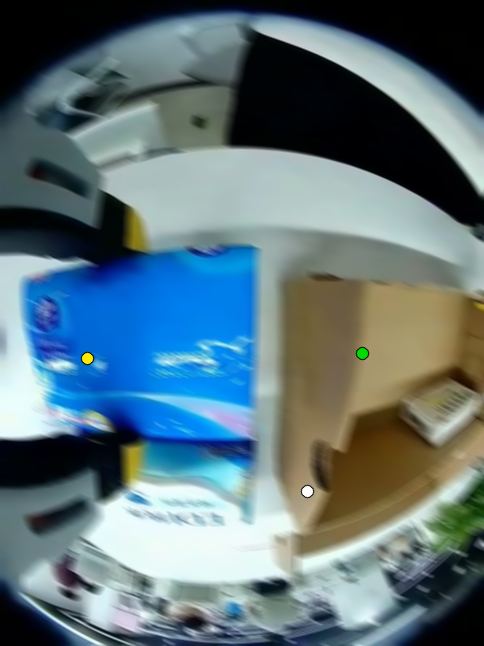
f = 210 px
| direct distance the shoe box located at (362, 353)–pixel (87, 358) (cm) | 10.1 |
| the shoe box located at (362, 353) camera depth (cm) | 5.5 |
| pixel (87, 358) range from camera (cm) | 7.2 |
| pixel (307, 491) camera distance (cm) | 8.9 |
